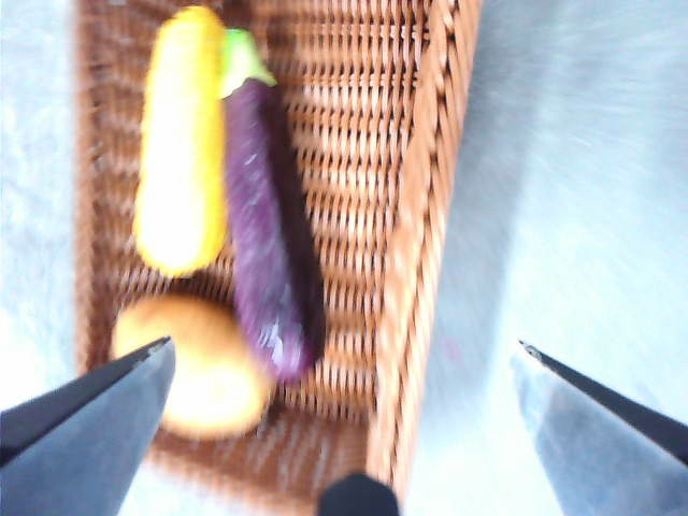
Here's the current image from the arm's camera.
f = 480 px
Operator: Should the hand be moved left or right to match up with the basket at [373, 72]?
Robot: right
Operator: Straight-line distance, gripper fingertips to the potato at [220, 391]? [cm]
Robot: 13.2
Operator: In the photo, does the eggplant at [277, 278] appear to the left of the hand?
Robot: Yes.
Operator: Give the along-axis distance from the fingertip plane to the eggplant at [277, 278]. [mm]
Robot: 90
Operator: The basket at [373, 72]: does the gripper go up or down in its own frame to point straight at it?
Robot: up
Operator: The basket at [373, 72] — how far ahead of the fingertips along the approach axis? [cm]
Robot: 13.5
